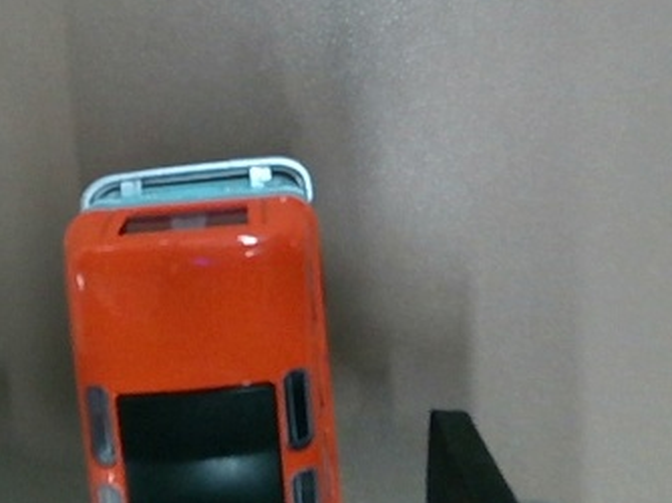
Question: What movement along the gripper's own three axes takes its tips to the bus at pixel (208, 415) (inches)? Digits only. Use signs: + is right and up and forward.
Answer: 0.1, 0.6, -1.0

